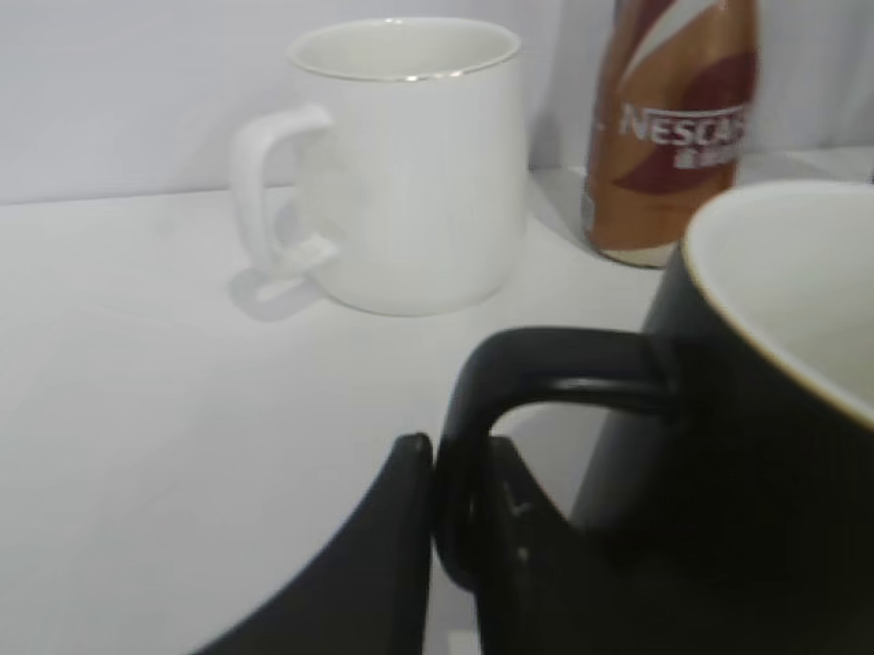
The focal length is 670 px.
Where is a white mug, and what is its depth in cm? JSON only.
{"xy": [407, 133], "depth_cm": 21.0}
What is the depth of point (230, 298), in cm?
25.6
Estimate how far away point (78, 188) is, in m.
0.333
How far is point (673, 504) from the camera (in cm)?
9.6
